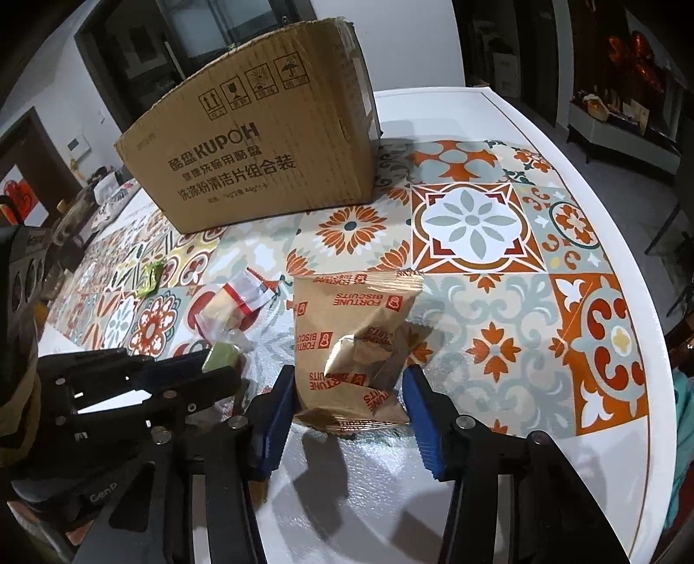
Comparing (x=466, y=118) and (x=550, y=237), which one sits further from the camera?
(x=466, y=118)

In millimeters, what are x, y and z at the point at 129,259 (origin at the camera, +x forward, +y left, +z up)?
(311, 348, 62)

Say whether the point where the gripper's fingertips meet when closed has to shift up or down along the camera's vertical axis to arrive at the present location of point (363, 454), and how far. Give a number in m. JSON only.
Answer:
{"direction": "down", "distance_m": 0.036}

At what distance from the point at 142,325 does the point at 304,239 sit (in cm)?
18.9

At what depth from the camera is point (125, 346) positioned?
0.200 meters

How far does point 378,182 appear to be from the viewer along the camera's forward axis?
22.2 cm

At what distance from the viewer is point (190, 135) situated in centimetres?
15.2

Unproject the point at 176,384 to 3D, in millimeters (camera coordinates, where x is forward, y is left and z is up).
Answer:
(108, 87, -42)

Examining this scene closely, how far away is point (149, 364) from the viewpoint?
0.120 metres

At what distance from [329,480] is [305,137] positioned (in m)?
0.203

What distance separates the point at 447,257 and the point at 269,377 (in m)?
0.130

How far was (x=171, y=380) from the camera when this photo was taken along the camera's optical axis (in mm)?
128

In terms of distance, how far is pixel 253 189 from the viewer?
0.202 metres

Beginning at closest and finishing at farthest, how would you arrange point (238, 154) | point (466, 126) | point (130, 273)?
point (238, 154)
point (466, 126)
point (130, 273)

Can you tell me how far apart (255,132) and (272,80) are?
0.044 metres

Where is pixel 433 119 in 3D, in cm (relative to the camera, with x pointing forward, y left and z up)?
(29.0, -11.1, 24.3)

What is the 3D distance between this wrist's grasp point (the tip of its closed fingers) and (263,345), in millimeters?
63

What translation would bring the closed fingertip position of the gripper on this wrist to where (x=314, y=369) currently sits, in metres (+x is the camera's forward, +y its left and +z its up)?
(-0.033, 0.015, 0.010)

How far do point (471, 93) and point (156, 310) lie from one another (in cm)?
58.0

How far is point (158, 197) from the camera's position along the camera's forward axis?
0.214 metres

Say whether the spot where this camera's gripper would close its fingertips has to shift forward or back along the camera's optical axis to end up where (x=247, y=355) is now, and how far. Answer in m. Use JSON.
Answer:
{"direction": "forward", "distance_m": 0.028}

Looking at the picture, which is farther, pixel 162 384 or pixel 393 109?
pixel 393 109

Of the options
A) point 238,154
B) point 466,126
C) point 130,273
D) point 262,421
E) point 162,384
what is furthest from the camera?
point 130,273

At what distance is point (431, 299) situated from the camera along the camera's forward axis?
0.481 feet

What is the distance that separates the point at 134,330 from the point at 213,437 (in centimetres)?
23.2

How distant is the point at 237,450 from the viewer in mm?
62
